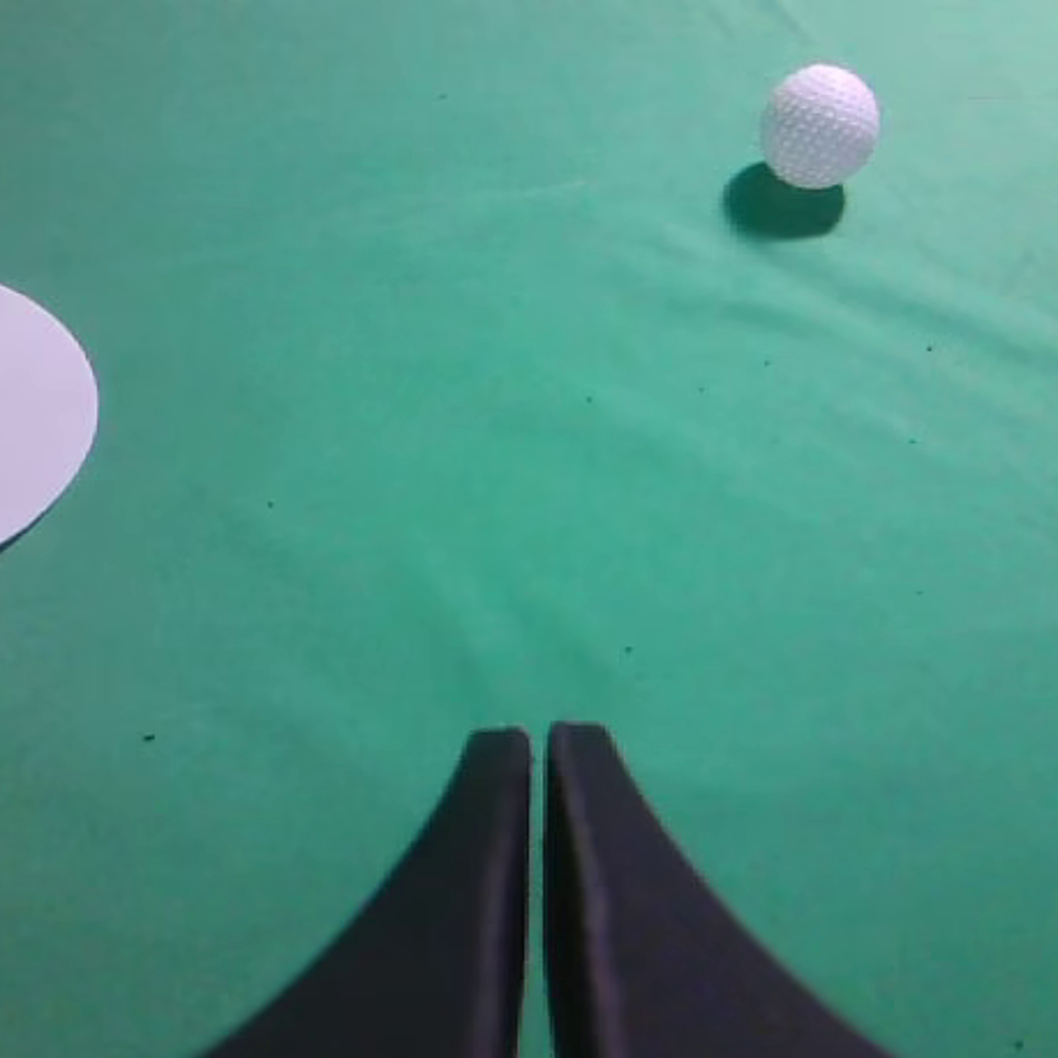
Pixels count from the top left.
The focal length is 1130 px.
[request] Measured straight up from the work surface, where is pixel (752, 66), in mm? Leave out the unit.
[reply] 0
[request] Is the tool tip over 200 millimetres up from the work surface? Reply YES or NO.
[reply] NO.
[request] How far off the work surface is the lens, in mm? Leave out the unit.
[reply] 252
